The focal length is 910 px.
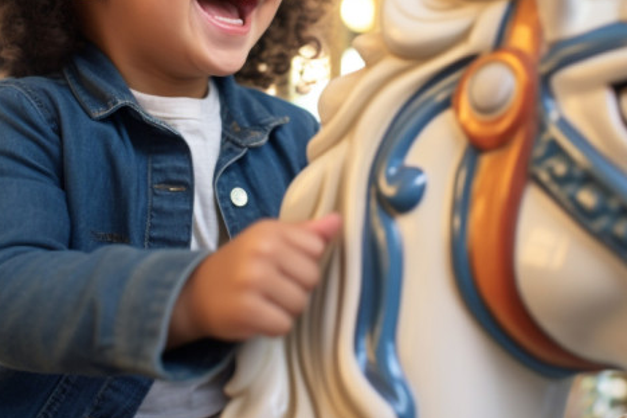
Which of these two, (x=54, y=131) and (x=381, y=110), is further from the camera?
(x=54, y=131)

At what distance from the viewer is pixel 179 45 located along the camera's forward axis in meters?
0.80

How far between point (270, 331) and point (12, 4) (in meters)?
0.62

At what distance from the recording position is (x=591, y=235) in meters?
0.45

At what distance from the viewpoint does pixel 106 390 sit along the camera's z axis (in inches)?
28.9

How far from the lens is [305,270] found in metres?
0.51

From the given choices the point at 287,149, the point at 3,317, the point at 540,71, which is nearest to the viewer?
the point at 540,71

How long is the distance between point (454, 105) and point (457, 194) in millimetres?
51

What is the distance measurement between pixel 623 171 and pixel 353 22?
128 inches

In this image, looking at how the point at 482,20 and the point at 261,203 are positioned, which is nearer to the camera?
the point at 482,20

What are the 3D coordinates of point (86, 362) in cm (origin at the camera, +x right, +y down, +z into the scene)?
(-13, 9, 55)

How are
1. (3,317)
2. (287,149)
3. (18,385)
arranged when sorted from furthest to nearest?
1. (287,149)
2. (18,385)
3. (3,317)

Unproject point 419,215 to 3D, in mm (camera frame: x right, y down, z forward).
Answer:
(60, 4, 519)

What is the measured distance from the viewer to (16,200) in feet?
2.21

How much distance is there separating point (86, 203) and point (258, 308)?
0.30 m

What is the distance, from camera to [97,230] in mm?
762

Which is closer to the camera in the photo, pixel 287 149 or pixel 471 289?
pixel 471 289

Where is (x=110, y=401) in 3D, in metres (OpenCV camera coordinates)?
(-0.16, 0.15, 0.73)

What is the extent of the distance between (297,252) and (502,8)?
181 millimetres

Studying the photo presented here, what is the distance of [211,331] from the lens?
0.52m

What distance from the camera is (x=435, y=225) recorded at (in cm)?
52

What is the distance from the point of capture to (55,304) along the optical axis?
22.0 inches

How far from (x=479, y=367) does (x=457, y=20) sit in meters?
0.20
